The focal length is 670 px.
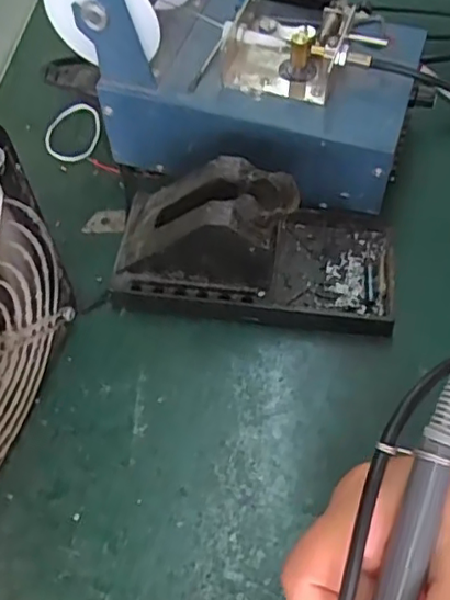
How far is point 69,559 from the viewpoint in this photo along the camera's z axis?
1.036ft

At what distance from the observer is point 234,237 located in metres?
0.338

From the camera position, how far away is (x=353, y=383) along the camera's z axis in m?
0.362

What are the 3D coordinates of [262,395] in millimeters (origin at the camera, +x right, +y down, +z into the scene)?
(20, 51, 356)

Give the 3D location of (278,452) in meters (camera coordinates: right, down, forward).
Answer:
(0.027, 0.077, 0.340)

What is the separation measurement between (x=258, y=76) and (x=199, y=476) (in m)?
0.227

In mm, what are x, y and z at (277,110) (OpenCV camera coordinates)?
(29, -107, 372)

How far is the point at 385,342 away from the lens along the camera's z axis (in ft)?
1.221

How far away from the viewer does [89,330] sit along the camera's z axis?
38.3cm

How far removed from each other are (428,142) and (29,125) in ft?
0.949

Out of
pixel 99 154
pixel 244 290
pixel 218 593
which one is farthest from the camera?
pixel 99 154

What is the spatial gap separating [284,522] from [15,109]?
1.150 feet

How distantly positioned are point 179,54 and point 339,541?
11.71 inches

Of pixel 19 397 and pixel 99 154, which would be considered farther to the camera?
pixel 99 154

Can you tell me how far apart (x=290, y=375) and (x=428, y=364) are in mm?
76

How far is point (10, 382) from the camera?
0.323 metres

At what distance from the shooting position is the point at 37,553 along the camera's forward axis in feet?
1.043

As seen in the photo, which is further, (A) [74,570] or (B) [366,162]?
(B) [366,162]

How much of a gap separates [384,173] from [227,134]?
0.308 ft

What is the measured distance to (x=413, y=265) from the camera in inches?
18.97

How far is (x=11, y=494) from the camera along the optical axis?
33.3cm

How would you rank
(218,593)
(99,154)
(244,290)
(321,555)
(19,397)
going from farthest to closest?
(99,154)
(244,290)
(19,397)
(218,593)
(321,555)
